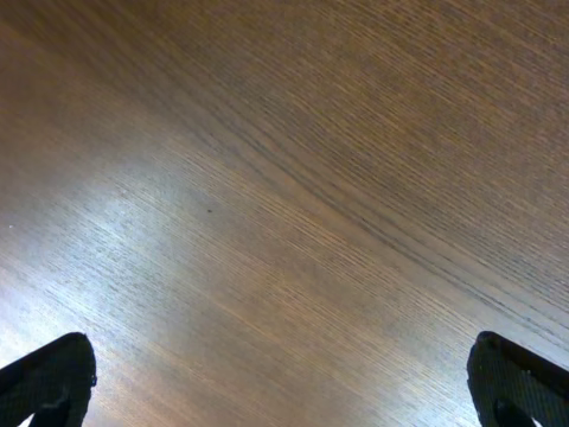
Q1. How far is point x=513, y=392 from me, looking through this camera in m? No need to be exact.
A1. around 0.08 meters

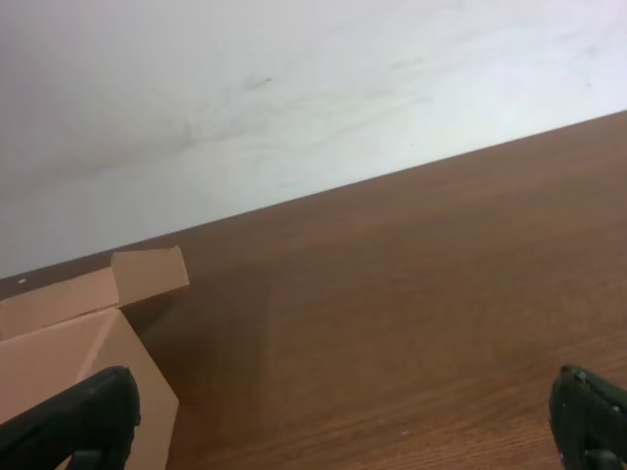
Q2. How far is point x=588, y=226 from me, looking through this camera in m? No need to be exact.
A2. around 0.39 meters

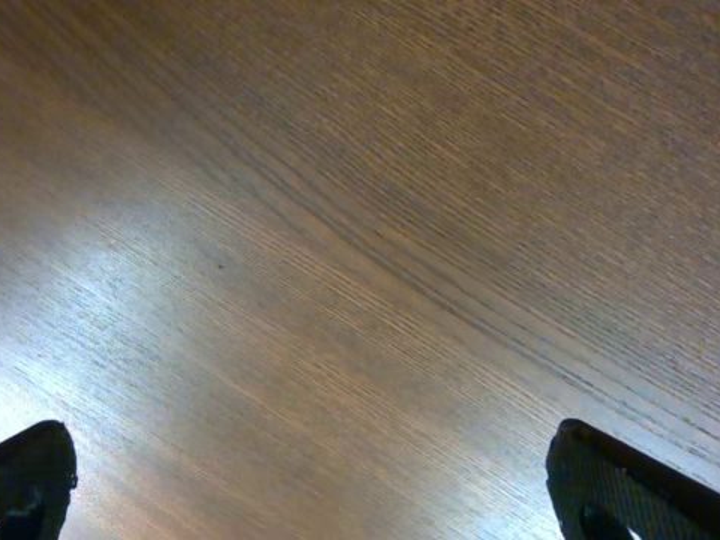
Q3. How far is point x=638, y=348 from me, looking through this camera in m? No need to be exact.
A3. around 0.22 meters

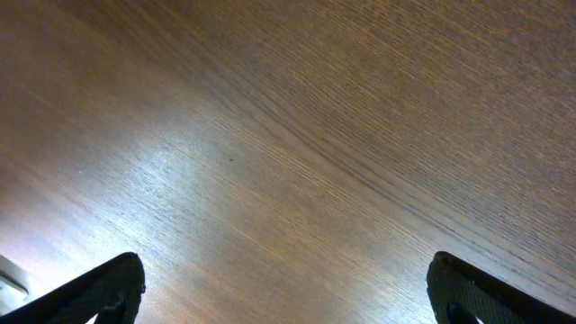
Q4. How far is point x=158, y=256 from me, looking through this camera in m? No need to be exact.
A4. around 0.32 meters

